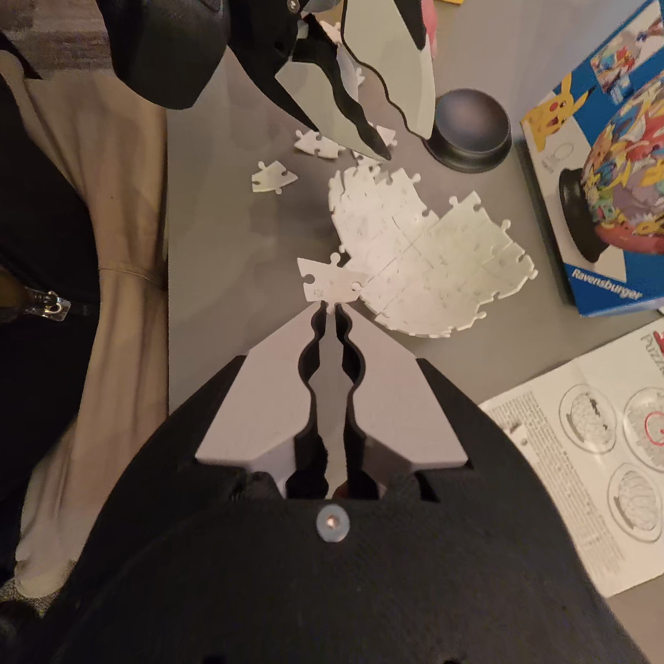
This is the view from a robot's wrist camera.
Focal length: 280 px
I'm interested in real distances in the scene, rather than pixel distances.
Measured point to point, the point at (64, 404) and the point at (313, 35) are 28.6 centimeters apart.
The point at (313, 35) appears at a camera distance of 16.2 centimeters.
The distance between the lens and the point at (55, 419) is 19.2 centimeters.
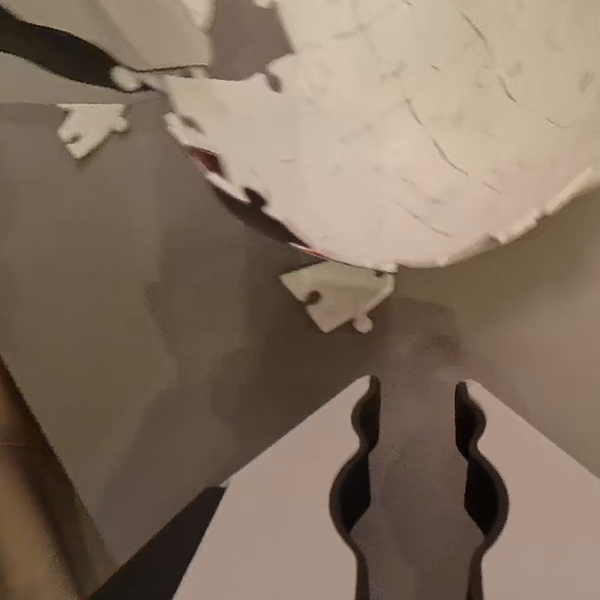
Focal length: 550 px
Measured point to point, the point at (434, 495) and the point at (73, 322) are 15.6 centimeters apart.
The point at (434, 495) appears at a camera distance of 15.7 centimeters.
The distance between the lens and the point at (73, 322) is 23.8 centimeters.
